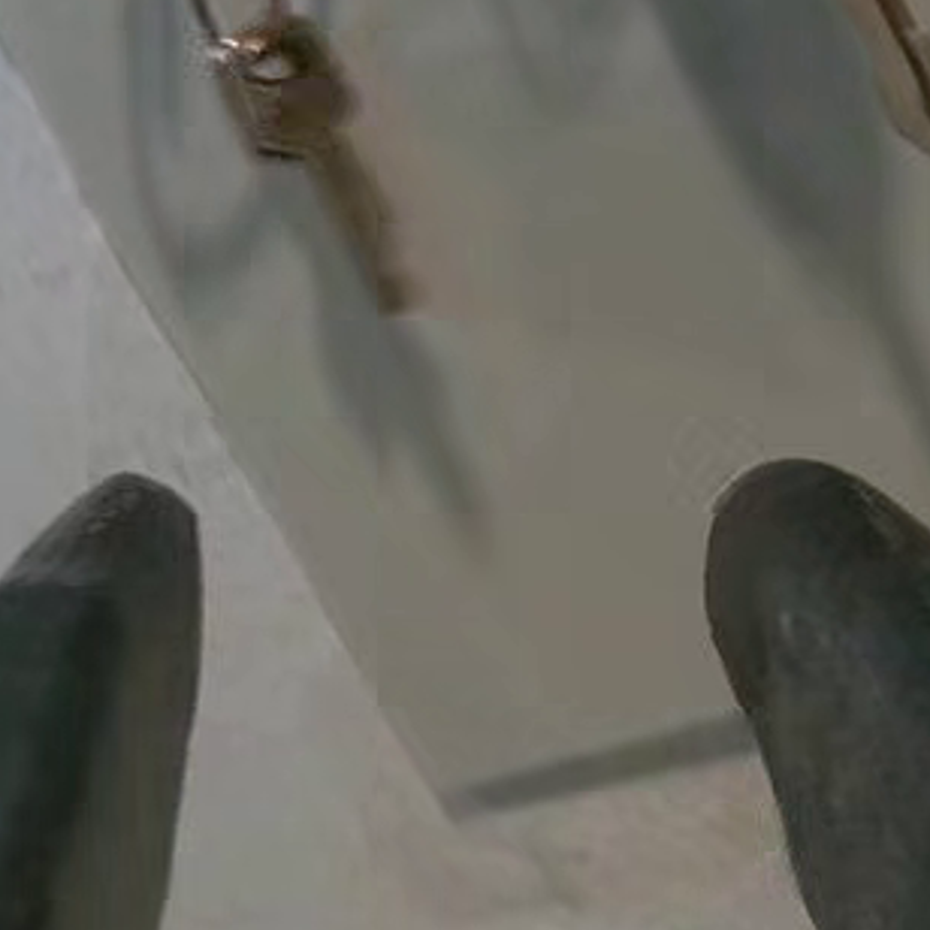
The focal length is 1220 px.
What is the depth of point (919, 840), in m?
0.07
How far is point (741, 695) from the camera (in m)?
0.10
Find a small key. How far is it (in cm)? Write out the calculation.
Position in the image: (288, 89)
Endpoints: (258, 27), (387, 310)
Size in pixels = sqrt((387 - 258)^2 + (310 - 27)^2) = 311 px
Actual size: about 3.9 cm
Distance = focal length * actual size / size in pixels = 1220 * 3.9 / 311 = 15.3 cm
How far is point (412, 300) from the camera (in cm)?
16.0
